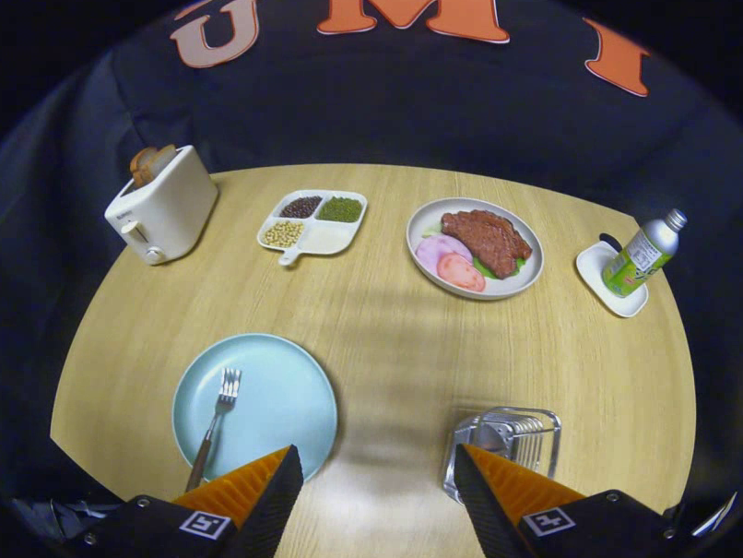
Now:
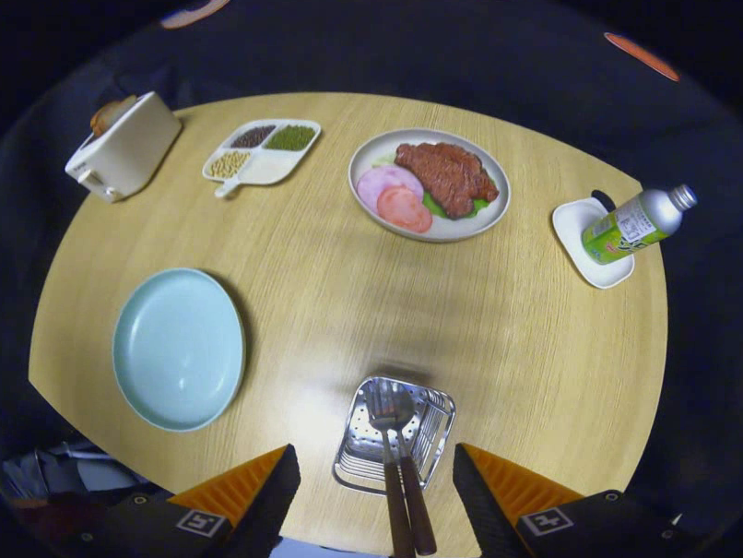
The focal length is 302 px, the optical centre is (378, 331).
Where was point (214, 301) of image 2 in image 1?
[296, 364]
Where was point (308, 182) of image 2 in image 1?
[366, 252]
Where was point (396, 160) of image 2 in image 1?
[443, 230]
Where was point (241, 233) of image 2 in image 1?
[309, 302]
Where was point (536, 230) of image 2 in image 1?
[565, 278]
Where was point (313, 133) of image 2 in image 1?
[361, 205]
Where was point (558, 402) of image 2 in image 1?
[616, 422]
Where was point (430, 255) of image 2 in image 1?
[489, 311]
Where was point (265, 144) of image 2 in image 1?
[317, 215]
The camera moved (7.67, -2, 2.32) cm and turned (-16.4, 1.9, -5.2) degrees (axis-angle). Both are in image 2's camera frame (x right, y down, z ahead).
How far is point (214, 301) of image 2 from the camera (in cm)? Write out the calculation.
Same point in image 1: (296, 364)
Lens distortion: too large to triangulate
Depth by eye ≈ 30.2 cm
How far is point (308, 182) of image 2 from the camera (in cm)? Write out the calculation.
Same point in image 1: (366, 252)
Lens distortion: too large to triangulate
Depth by eye ≈ 33.9 cm
